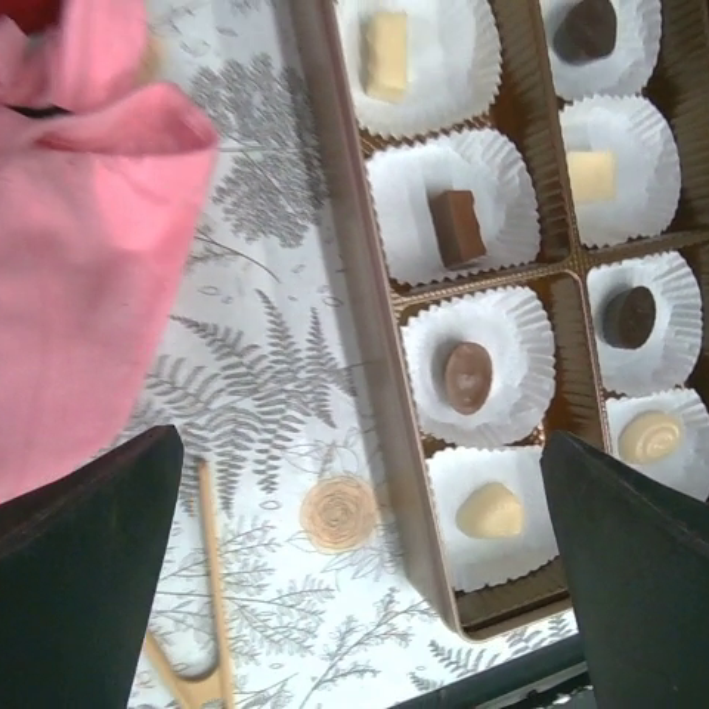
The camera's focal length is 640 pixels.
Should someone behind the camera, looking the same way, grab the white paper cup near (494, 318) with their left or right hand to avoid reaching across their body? right
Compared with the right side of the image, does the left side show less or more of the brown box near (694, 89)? less
